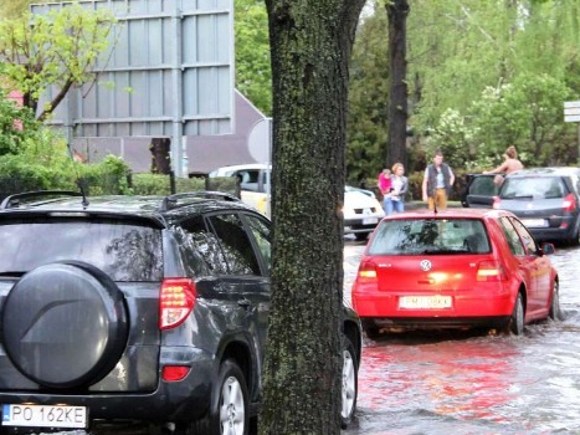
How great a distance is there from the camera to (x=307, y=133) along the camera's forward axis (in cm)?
668

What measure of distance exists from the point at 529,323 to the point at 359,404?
6.57m

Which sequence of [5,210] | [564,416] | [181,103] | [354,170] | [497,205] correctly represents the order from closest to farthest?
1. [5,210]
2. [564,416]
3. [181,103]
4. [497,205]
5. [354,170]

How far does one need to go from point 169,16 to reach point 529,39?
146 ft

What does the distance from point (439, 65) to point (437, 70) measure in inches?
27.4

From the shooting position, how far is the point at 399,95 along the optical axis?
46.4 metres

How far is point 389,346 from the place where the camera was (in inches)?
706

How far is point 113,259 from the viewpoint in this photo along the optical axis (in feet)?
32.7

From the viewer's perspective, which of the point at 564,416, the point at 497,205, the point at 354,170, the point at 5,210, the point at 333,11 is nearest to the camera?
the point at 333,11

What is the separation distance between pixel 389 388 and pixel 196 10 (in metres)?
14.4

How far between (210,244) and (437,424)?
271 cm

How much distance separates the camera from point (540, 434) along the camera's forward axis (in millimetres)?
11743

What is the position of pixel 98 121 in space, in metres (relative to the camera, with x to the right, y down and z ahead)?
(-3.62, -1.82, 31.07)

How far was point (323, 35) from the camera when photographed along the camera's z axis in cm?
673

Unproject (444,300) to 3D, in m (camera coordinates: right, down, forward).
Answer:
(1.69, 0.91, 18.06)

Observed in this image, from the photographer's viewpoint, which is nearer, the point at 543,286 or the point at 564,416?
the point at 564,416

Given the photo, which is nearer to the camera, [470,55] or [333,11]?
[333,11]

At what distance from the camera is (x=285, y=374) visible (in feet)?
21.9

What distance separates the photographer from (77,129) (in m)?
32.0

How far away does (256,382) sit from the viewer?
10701mm

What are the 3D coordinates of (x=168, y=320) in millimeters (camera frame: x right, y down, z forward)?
(-728, 612, 9804)

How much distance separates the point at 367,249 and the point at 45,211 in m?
9.02
